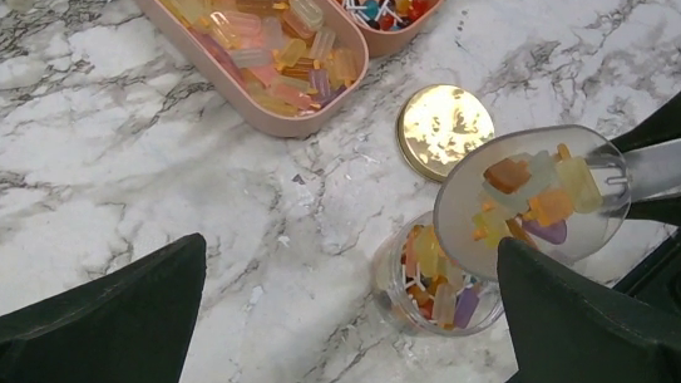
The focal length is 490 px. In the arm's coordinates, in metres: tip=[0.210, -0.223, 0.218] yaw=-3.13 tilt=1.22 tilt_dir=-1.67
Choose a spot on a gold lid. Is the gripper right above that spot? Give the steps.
Gold lid: at (442, 123)
Spot straight below the gripper: (277, 306)
Offset right in the picture: about 0.121 m
Offset up in the picture: about 0.146 m
Picture right, in the arm's axes = (cos(yaw), sin(yaw)) = (cos(-3.13), sin(-3.13)) = (-1.000, -0.012)
Picture up, in the arm's axes = (-sin(yaw), cos(yaw)) = (0.012, -1.000)
Move = offset right * picture right + offset up * picture up = 0.121 * (-1.000, -0.012) + 0.146 * (0.012, -1.000) = (-0.119, -0.147) m
Goal = tip + move = (0.210, -0.223) + (-0.119, -0.147) = (0.091, -0.370) m
Distance to move = sqrt((-0.119)^2 + (-0.147)^2) = 0.189 m
Lined up (within 0.02 m)? 0.189 >= 0.02, so no
